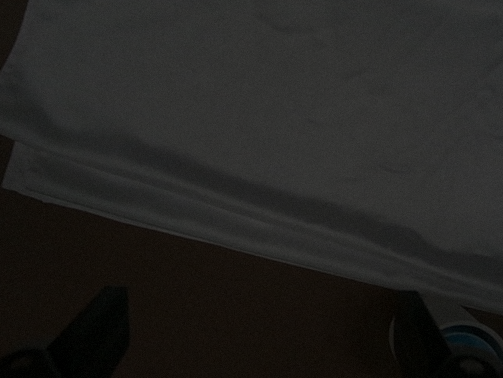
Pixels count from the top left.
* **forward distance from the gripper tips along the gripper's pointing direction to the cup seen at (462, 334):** 22.9 centimeters
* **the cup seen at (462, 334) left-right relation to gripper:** Right
